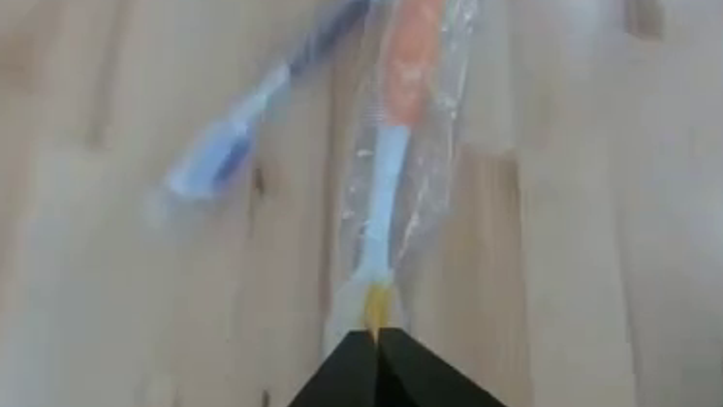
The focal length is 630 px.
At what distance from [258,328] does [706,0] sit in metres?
0.293

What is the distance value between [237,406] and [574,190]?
0.159 meters

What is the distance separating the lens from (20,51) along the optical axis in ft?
0.671

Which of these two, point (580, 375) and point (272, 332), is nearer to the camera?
point (272, 332)

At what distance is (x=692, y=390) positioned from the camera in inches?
9.57

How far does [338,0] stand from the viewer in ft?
0.846

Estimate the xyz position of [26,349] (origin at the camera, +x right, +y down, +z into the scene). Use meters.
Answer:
(-0.096, 0.042, 0.171)

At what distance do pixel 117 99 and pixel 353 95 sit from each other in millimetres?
86

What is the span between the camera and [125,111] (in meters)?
0.209

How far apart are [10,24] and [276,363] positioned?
0.475 ft

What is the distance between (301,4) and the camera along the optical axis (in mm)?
251

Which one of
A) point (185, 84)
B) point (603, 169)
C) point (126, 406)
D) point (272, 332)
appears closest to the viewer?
point (126, 406)

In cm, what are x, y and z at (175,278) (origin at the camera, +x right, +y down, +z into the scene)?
(-5.9, 2.4, 19.3)

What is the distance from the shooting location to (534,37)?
0.940 feet

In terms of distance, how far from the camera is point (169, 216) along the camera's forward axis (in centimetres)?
20.0

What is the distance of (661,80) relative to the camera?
30.4 centimetres

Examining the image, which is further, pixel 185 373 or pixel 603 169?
pixel 603 169

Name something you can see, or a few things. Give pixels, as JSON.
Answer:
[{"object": "wrapped toothbrush", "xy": [377, 299]}]
